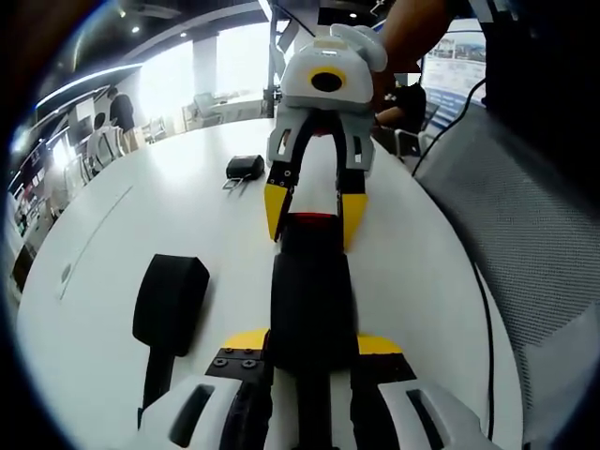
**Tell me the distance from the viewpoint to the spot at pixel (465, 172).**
Around 0.196 meters

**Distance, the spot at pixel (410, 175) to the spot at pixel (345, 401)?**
Around 0.340 meters

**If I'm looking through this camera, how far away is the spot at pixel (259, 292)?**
Around 0.146 meters

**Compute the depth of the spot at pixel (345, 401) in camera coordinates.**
Around 0.090 meters

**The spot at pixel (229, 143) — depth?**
Around 0.397 meters

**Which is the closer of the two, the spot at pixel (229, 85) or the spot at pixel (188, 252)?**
The spot at pixel (188, 252)

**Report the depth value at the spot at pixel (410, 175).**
Around 0.306 meters

